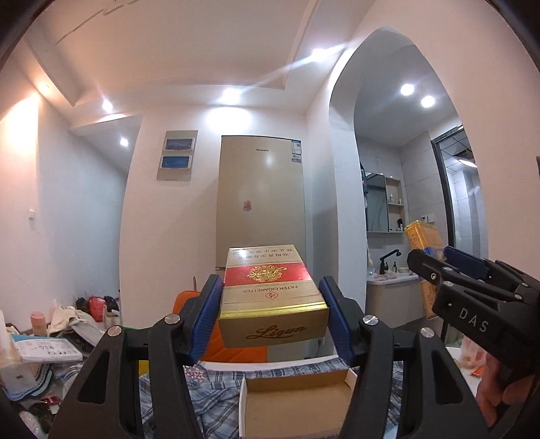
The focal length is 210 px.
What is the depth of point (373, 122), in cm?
176.6
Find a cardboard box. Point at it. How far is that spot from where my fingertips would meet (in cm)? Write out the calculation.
Where the fingertips would meet: pixel (268, 279), depth ≈ 13.1 cm
Cardboard box: pixel (272, 302), depth ≈ 10.4 cm
Ahead = object depth − fingertip depth = 10.4 − 13.1 = -2.7 cm
Right of the fingertips ≈ 0.2 cm
Down from the fingertips ≈ 0.6 cm
Straight-line distance = √(ahead² + right² + down²) = √((-2.7)² + 0.2² + 0.6²) = 2.8 cm
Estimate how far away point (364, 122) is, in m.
1.798
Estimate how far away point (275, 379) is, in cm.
35.0
